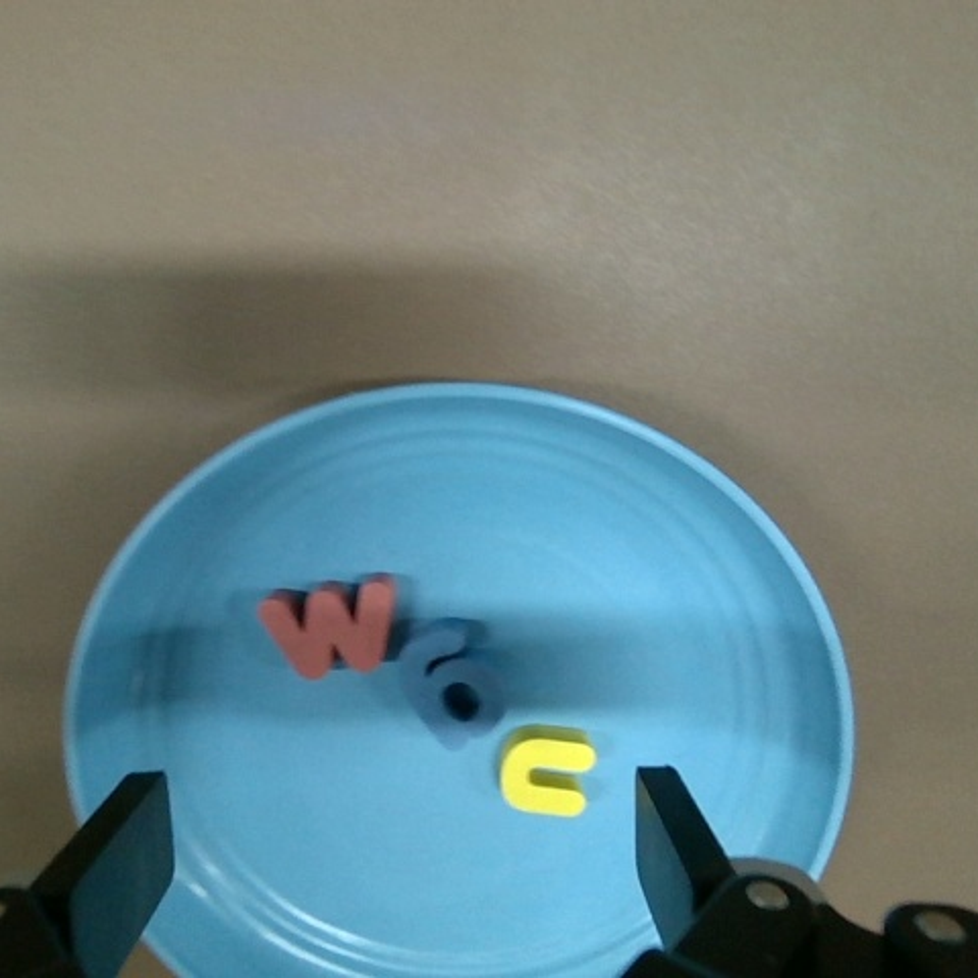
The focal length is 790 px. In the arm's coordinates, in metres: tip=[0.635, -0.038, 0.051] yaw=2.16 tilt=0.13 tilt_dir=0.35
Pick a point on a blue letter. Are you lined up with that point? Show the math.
Blue letter: pixel (457, 693)
Spot straight below the gripper: (418, 681)
Error right in the image ≈ 0.010 m
Error up in the image ≈ -0.004 m
Image right, in the arm's axes = (cos(yaw), sin(yaw)) = (cos(2.16), sin(2.16)) = (-0.556, 0.831)
Image up, in the arm's axes = (-sin(yaw), cos(yaw)) = (-0.831, -0.556)
Move = error right × image right + error up × image up = 0.010 × (-0.556, 0.831) + (-0.004) × (-0.831, -0.556) = (-0.002, 0.011) m
New position = tip + move = (0.635, -0.038) + (-0.002, 0.011) = (0.633, -0.027) m
Length of the move = √((-0.002)² + 0.011²) = 0.011 m
Lined up (within 0.02 m)? 0.011 < 0.02, so yes
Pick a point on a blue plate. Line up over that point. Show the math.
Blue plate: pixel (659, 571)
Spot straight below the gripper: (418, 681)
Error right in the image ≈ 0.062 m
Error up in the image ≈ 0.028 m
Image right, in the arm's axes = (cos(yaw), sin(yaw)) = (cos(2.16), sin(2.16)) = (-0.556, 0.831)
Image up, in the arm's axes = (-sin(yaw), cos(yaw)) = (-0.831, -0.556)
Move = error right × image right + error up × image up = 0.062 × (-0.556, 0.831) + 0.028 × (-0.831, -0.556) = (-0.058, 0.036) m
New position = tip + move = (0.635, -0.038) + (-0.058, 0.036) = (0.577, -0.002) m
Length of the move = √((-0.058)² + 0.036²) = 0.068 m
Lined up to begin with (within 0.02 m)? 0.068 ≥ 0.02, so no
